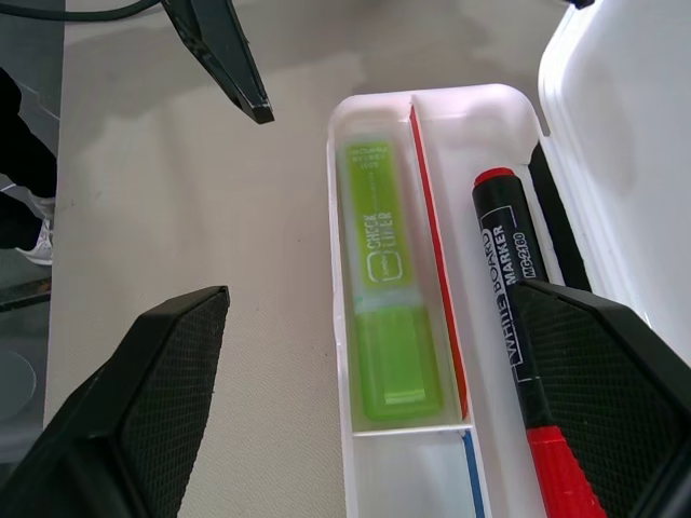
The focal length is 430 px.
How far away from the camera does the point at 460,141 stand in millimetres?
187

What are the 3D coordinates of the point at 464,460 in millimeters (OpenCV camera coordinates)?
(41, 66, 137)

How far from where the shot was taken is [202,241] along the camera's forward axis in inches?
7.63

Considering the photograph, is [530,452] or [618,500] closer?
[618,500]

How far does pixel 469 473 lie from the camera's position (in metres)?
0.135

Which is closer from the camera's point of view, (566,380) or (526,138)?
(566,380)

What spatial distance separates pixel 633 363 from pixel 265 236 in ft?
0.501

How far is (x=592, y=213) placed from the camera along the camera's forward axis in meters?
0.150

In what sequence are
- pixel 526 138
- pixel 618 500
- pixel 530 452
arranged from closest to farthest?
pixel 618 500 → pixel 530 452 → pixel 526 138

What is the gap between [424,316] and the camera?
5.88 inches

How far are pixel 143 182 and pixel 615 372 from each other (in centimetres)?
21.0

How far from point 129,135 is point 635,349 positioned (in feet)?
0.781

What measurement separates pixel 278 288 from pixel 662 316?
0.134 metres

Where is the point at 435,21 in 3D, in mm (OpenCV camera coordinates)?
(55, -137, 242)

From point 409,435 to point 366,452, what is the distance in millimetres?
16

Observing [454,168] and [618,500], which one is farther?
[454,168]

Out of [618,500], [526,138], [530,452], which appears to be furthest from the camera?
[526,138]

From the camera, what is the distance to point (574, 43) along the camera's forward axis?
0.156 meters

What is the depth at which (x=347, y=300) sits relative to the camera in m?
0.160

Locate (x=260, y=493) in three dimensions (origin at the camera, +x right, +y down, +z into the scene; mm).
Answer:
(-28, 83, 149)

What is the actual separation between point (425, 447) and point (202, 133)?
0.594 feet

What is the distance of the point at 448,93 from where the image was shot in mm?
185

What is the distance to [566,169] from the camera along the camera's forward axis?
0.161 metres
